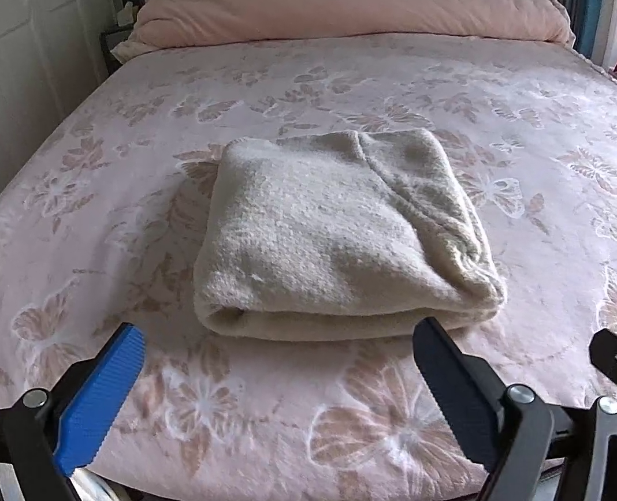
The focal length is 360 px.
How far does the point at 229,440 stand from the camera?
0.237 meters

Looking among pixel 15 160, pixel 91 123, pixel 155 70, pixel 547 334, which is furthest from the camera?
pixel 15 160

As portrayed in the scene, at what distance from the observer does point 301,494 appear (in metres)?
0.214

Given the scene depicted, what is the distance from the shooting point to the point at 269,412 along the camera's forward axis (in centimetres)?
25.3

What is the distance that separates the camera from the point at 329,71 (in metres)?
0.708

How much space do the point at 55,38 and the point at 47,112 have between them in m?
0.382

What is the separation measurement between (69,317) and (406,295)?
12.84 inches

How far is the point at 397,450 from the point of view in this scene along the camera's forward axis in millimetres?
235

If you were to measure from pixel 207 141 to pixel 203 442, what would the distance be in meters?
0.433

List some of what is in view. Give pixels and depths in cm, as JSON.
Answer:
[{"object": "rolled pink duvet", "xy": [353, 3], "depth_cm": 88.5}, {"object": "pink butterfly-patterned bed", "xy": [567, 205], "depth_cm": 40.6}, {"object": "cream fuzzy garment", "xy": [344, 239], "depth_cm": 28.9}]

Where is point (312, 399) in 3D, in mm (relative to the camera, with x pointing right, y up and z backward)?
(5, -116, -260)

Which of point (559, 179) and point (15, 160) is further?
point (15, 160)

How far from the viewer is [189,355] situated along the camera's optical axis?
283 mm

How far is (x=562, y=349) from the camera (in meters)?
0.271

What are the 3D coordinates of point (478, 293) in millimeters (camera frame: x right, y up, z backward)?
(139, -37, -267)

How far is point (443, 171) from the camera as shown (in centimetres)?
34.6

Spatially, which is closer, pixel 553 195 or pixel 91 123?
pixel 553 195

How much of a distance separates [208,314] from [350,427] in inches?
5.67
